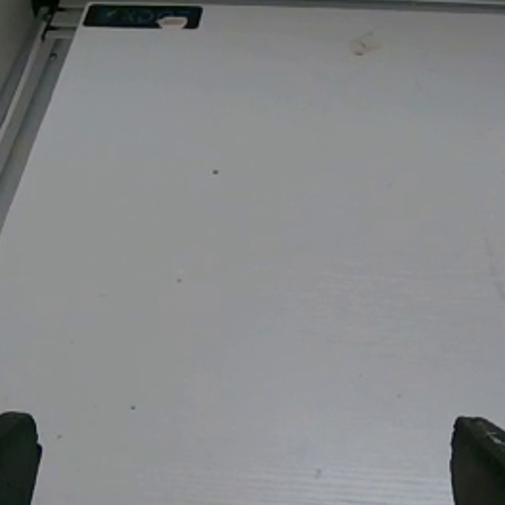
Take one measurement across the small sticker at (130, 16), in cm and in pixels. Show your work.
True size: about 10.9 cm
Edges: (85, 16), (199, 16)
Size in the image = 199 - 85 = 114 px
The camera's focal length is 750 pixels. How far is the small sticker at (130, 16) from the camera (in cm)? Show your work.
Distance = focal length * true size / size in the image = 750 * 10.9 / 114 = 71.7 cm
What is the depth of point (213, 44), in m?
0.67
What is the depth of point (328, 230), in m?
0.56
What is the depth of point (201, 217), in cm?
56.9
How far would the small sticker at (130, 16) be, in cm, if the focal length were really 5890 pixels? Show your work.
Distance = focal length * true size / size in the image = 5890 * 10.9 / 114 = 563.2 cm
